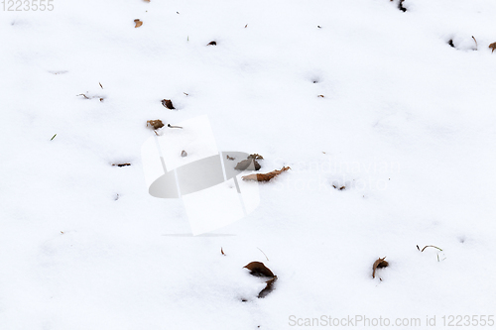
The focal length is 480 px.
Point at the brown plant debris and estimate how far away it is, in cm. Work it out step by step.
Pixel: (265, 175)
Opposite edges: (242, 178), (290, 168)
Size in the image = √((290 - 242)² + (178 - 168)²) = 49 px
Actual size ≈ 6.5 cm
Depth = focal length · actual size / size in the image = 480 · 6.5 / 49 = 63.7 cm
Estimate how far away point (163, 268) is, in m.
0.571
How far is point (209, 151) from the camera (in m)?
0.676
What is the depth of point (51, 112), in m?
0.697
